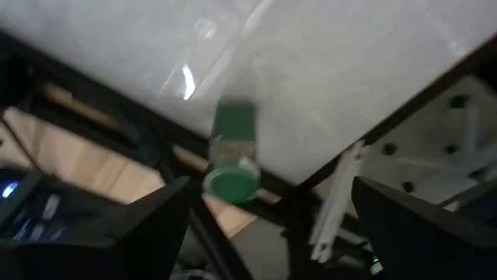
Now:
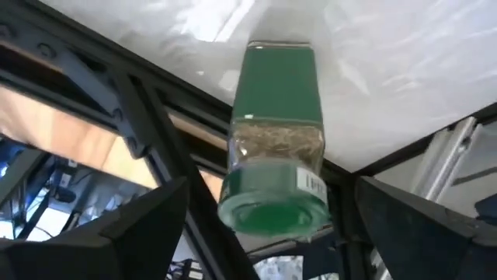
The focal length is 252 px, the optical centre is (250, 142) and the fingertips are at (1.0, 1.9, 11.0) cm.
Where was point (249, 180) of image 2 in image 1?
[218, 164]
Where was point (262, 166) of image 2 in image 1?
[225, 158]
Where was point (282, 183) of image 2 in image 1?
[234, 164]
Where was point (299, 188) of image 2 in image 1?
[241, 169]
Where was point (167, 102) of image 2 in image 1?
[172, 139]
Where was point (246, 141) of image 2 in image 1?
[217, 148]
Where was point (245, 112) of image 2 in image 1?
[217, 133]
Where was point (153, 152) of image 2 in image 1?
[163, 163]
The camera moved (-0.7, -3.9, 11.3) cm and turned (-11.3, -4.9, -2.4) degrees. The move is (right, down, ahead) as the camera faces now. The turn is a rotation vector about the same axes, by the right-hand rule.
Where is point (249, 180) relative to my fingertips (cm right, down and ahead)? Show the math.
Match in image 1: (218, 164)
Lens distortion: small
Corrected for the turn = (218, 164) rotated by (11.3, 4.9, 2.4) degrees = (240, 113)
Disparity in y = 113 - 180 = -67 px
Pixels from centre = 113 - 142 = -29 px
Depth = (focal length × move down - pixels from centre × move ahead) / disparity = (252 × (-3.9) - (-29) × 11.3) / (-67) = (-982.8 - (-327.7)) / (-67) = -655.1 / (-67) = 9.8 cm
Right of the camera = (x - centre x) × depth / focal length = (249 - 250) × 9.8 / 252 = 0.0 cm
Down from the camera = (y - centre y) × depth / focal length = (180 - 142) × 9.8 / 252 = 1.5 cm
Offset = (right, down, depth) - fingertips = (0.0, 1.5, 9.8) - (1.0, 1.9, 11.0) = (-1.0, -0.4, -1.2) cm
Is that point where the fingertips would close? yes
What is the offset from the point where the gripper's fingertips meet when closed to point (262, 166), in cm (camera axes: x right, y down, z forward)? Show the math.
Match in image 1: (225, 158)
Lens distortion: small
Corrected for the turn = (225, 158) rotated by (11.3, 4.9, 2.4) degrees = (247, 107)
Disparity in y = 107 - 166 = -59 px
Pixels from centre = 107 - 142 = -35 px
Depth = (focal length × move down - pixels from centre × move ahead) / disparity = (252 × (-3.9) - (-35) × 11.3) / (-59) = (-982.8 - (-395.5)) / (-59) = -587.3 / (-59) = 10.0 cm
Right of the camera = (x - centre x) × depth / focal length = (262 - 250) × 10.0 / 252 = 0.5 cm
Down from the camera = (y - centre y) × depth / focal length = (166 - 142) × 10.0 / 252 = 1.0 cm
Offset = (right, down, depth) - fingertips = (0.5, 1.0, 10.0) - (1.0, 1.9, 11.0) = (-0.5, -0.9, -1.0) cm
Is that point where the fingertips would close? maybe
